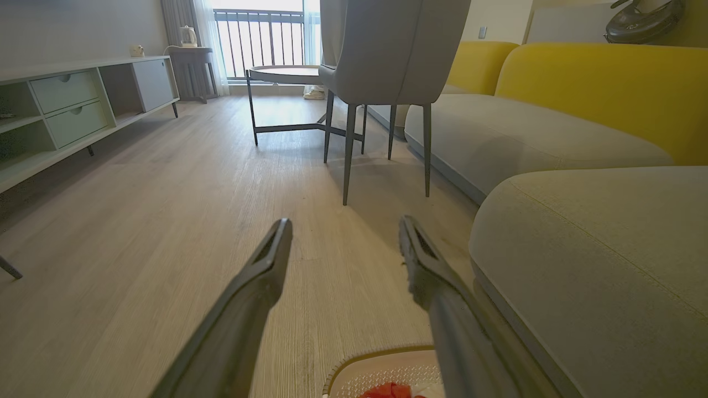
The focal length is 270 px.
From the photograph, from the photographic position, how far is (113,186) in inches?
48.43

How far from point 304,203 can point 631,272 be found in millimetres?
979

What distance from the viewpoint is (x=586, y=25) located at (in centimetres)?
147.7

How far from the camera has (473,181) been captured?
1.09m

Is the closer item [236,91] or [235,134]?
[235,134]

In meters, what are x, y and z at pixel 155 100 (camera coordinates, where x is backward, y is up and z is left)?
(-1.899, 0.644, 1.403)

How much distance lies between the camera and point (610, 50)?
108.8 centimetres

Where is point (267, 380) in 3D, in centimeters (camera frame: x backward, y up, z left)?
(-52.9, -37.9, 16.7)

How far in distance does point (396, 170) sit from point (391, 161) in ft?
0.38

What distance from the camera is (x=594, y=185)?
0.53 m

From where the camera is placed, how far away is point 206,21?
2915 millimetres

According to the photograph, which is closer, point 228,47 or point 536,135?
point 536,135

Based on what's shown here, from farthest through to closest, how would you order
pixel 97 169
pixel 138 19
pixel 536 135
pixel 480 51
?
1. pixel 138 19
2. pixel 480 51
3. pixel 97 169
4. pixel 536 135

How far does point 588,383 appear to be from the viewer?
0.40 meters

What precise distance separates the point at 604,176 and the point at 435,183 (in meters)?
0.78

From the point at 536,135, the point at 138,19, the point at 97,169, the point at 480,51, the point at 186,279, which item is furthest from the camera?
the point at 138,19

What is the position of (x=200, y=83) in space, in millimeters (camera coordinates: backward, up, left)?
(-2958, 1180, 1673)

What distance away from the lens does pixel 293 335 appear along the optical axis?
61.6 centimetres

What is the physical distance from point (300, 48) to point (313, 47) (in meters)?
0.21

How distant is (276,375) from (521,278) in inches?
20.97

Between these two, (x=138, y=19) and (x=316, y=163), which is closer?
(x=316, y=163)

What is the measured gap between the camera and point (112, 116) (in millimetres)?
1438

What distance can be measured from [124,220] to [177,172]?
0.44m
